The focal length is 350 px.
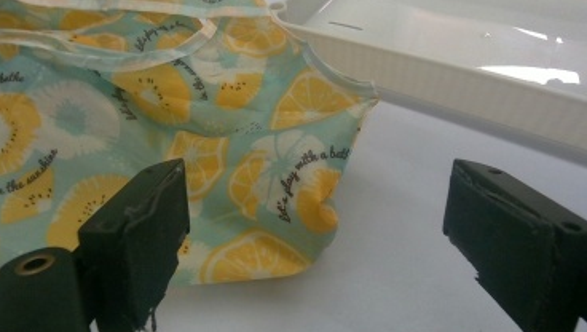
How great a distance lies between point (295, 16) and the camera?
12.54 inches

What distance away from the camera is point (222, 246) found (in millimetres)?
173

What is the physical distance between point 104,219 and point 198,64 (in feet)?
0.509

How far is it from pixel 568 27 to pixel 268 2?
10.99 inches

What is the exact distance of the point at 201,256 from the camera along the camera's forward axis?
172mm

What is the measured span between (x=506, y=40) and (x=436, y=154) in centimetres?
14.3

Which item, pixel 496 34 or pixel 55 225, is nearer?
pixel 55 225

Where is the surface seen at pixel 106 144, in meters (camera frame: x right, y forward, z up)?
(-0.102, 0.186, 0.012)

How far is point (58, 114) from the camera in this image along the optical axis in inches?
7.11

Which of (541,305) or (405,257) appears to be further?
(405,257)

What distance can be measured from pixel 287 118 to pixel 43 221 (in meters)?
0.136

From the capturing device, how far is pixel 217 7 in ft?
0.728

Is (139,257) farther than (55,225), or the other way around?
(55,225)

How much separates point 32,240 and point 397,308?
18.7 cm

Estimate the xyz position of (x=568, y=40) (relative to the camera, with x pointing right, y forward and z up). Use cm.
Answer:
(22.7, 28.8, 10.4)

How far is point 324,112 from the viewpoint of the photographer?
0.190m

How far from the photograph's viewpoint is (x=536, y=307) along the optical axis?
7.0cm

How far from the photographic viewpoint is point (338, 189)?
0.742 ft

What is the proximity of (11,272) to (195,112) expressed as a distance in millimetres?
148

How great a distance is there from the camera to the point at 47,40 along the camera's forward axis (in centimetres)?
19.1

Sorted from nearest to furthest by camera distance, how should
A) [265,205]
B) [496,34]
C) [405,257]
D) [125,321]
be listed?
[125,321] < [265,205] < [405,257] < [496,34]

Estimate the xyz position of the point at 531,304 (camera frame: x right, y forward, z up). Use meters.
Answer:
(0.048, 0.070, -0.028)

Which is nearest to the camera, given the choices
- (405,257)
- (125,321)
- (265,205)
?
(125,321)
